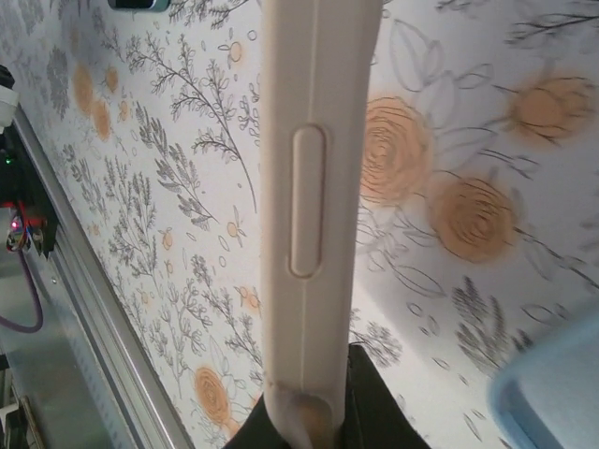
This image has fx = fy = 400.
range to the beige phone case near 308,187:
4.9 centimetres
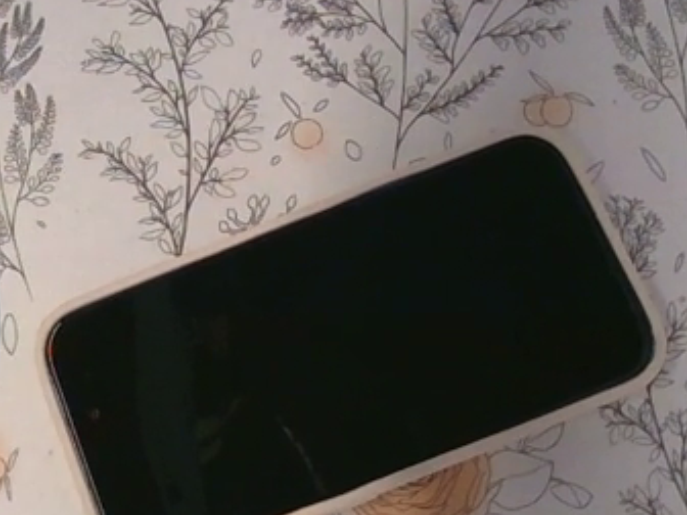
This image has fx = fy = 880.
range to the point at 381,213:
23.5 centimetres
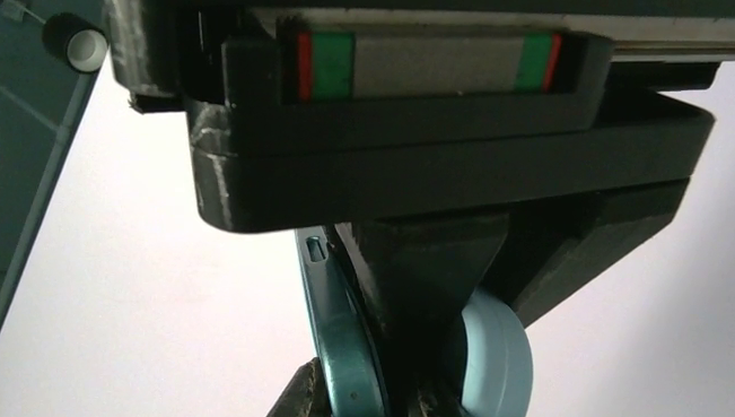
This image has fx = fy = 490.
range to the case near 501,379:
7.1 centimetres
